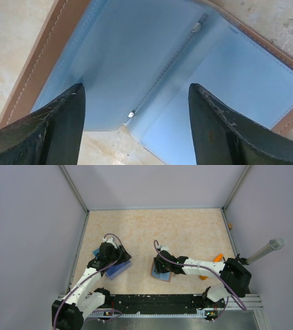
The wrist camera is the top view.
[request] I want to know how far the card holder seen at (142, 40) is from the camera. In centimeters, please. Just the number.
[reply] 13.7
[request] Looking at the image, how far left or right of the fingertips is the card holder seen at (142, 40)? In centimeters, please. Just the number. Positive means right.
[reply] 0.3
